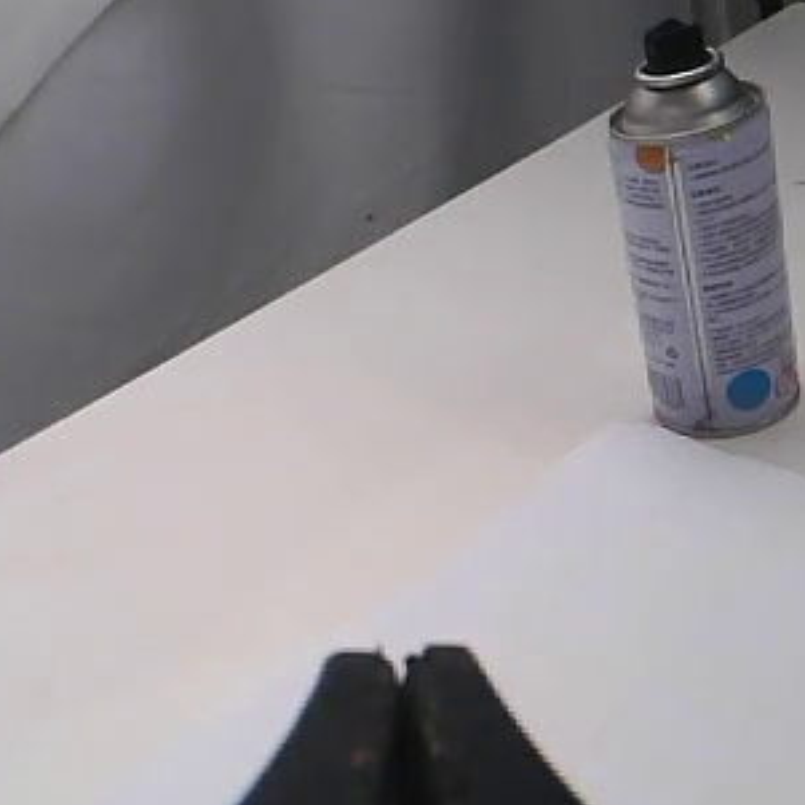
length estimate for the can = 0.164 m.
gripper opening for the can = 0.058 m.
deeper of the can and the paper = The can.
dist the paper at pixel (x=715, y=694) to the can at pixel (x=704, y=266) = 0.168 m.
